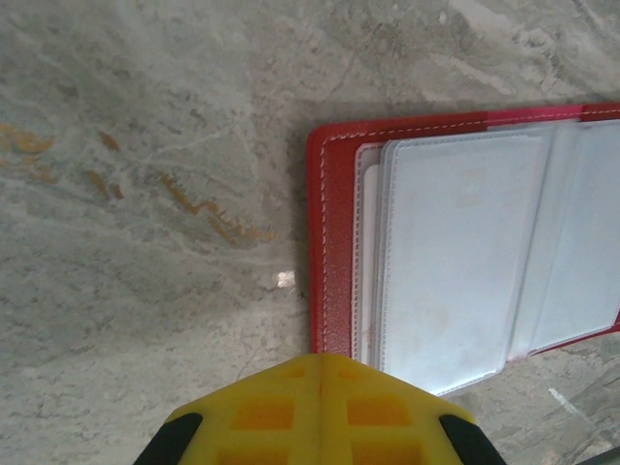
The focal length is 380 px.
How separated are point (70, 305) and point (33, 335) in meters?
0.011

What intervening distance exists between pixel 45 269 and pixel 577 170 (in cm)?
16.1

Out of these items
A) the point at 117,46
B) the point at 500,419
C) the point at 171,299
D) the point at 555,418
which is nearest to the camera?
the point at 117,46

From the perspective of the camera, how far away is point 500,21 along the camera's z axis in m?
0.107

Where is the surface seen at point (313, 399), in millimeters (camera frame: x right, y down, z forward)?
(0, 30, 68)

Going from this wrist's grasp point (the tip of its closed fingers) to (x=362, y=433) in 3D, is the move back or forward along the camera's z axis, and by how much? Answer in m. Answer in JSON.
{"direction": "back", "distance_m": 0.034}

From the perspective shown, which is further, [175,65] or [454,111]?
[454,111]

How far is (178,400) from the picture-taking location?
110 mm

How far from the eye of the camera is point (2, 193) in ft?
0.254

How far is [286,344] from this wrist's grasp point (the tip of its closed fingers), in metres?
0.027

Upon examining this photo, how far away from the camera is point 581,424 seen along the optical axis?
219 mm

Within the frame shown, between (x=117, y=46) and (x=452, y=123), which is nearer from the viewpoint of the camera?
(x=117, y=46)

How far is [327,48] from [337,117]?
0.054 feet

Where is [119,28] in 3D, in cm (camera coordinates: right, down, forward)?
(-3.9, -4.1, 7.5)

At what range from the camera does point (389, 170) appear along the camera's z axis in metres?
0.097

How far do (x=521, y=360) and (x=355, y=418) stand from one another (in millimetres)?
135

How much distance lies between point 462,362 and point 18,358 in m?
0.135

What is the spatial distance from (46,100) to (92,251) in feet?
0.109

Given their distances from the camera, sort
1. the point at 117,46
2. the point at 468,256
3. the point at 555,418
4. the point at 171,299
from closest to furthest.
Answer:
1. the point at 117,46
2. the point at 171,299
3. the point at 468,256
4. the point at 555,418

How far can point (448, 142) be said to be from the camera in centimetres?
10.2

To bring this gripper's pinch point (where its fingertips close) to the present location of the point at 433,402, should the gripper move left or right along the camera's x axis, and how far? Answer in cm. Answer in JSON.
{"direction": "right", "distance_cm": 2.0}

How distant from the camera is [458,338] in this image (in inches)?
5.26

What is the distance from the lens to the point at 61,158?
79 millimetres

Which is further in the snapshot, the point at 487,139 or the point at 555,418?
the point at 555,418

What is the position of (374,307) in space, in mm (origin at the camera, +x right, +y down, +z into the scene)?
(18, 23, 115)

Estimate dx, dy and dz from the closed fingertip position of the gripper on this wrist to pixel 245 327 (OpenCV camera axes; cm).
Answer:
(-2.1, -0.7, 1.8)

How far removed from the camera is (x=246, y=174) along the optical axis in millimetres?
95
